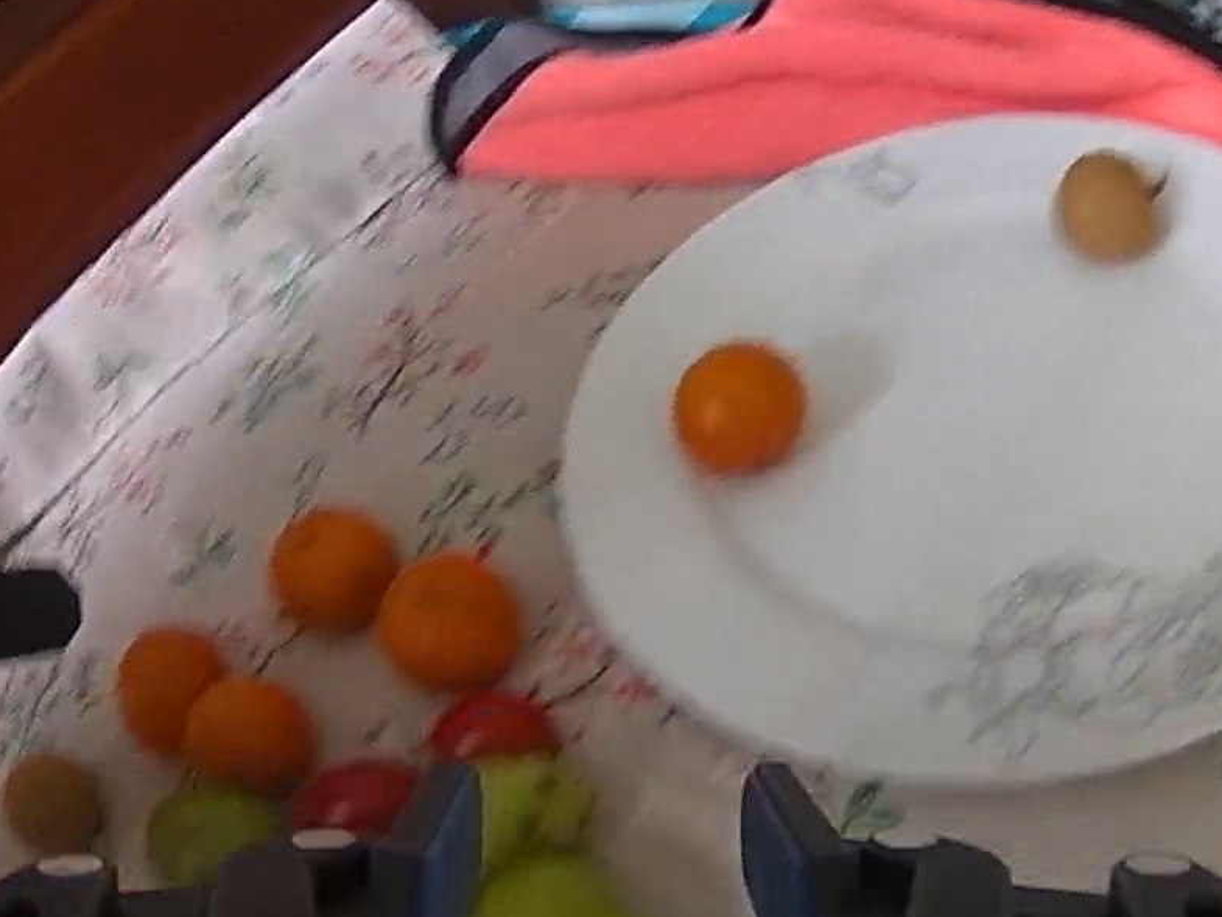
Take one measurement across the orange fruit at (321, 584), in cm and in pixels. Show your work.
Real span ≈ 3.2 cm
Edge pixels: (302, 624), (357, 511)
Apparent span = sqrt((357 - 302)^2 + (624 - 511)^2) = 126 px
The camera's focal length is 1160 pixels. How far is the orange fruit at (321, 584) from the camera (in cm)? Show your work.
Depth = focal length * real span / apparent span = 1160 * 3.2 / 126 = 29.5 cm
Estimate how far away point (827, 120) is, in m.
0.339
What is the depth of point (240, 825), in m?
0.236
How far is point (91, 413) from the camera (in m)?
0.400
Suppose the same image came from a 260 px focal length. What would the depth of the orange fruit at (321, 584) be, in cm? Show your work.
Depth = focal length * real span / apparent span = 260 * 3.2 / 126 = 6.6 cm
